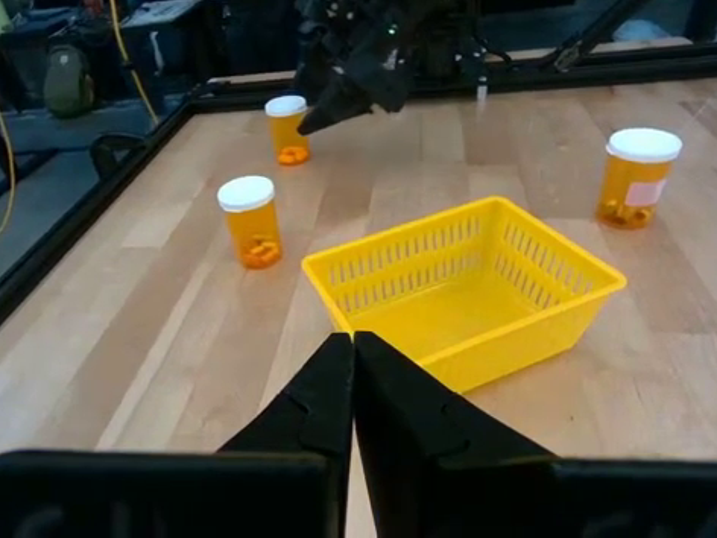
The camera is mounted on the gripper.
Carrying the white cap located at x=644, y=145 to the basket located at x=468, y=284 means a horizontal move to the left in the frame.
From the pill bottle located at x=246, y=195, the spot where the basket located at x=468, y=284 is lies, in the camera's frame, 6.4 in to the right, 2.7 in down and 0.9 in back.
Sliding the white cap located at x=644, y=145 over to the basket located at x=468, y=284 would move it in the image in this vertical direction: down.
